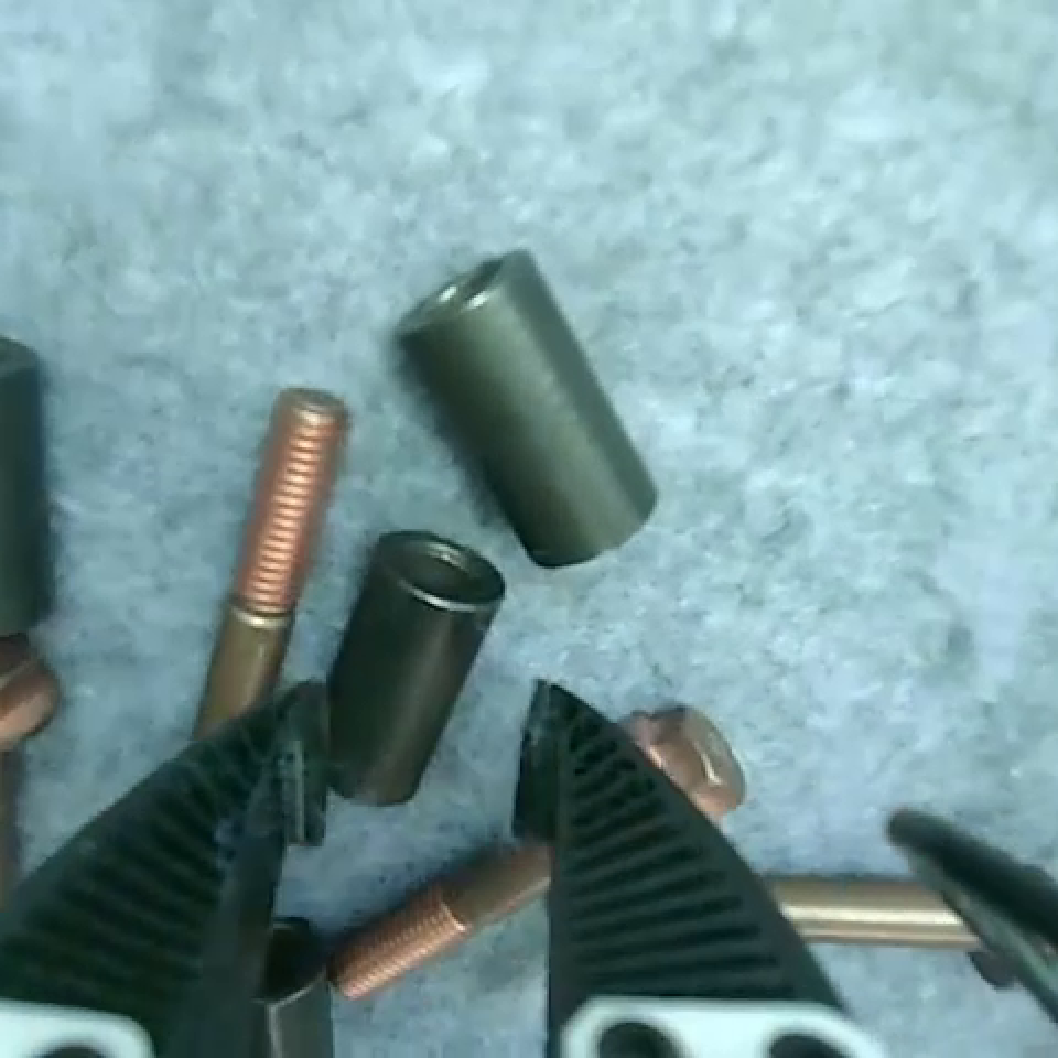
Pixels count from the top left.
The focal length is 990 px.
If you measured straight from the short dark metal sleeve at (413, 664) to the copper threaded bolt at (265, 554) with a ruler, what would you get in cm? Answer: 2
Guess the length of the short dark metal sleeve at (413, 664). Give it in cm. Answer: 4
distance camera the short dark metal sleeve at (413, 664)
Give it in cm. Answer: 13
